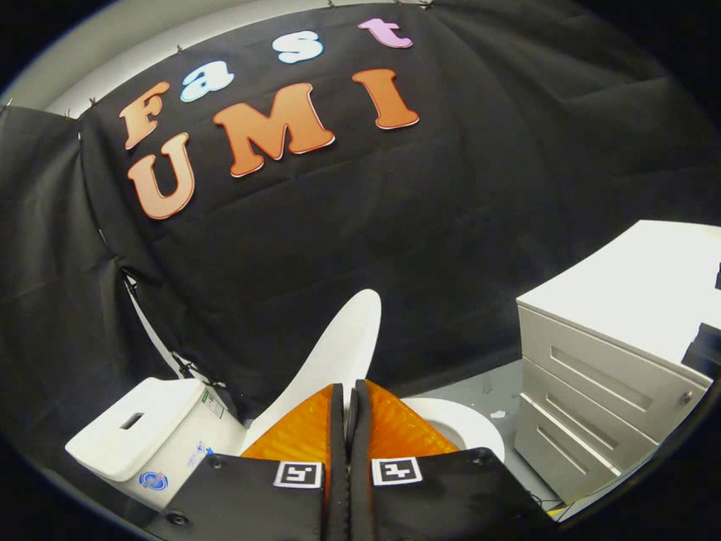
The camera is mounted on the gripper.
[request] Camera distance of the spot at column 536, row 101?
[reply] From the viewpoint of this photo, the spot at column 536, row 101 is 77.7 cm away.
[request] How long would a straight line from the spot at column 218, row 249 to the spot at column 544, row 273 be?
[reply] In the real scene, the spot at column 218, row 249 and the spot at column 544, row 273 are separated by 146.2 cm, point to point.
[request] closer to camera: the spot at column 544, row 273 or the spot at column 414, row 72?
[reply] Between the spot at column 544, row 273 and the spot at column 414, row 72, the one closer to the camera is the spot at column 414, row 72.
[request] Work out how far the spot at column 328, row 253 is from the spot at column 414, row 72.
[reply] Measured in 3D, the distance from the spot at column 328, row 253 to the spot at column 414, row 72 is 97.5 cm.
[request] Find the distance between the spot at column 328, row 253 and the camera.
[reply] Along the camera's viewing axis, the spot at column 328, row 253 is 102.2 cm out.
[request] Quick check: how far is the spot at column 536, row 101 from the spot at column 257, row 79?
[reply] The distance from the spot at column 536, row 101 to the spot at column 257, row 79 is 121.3 cm.
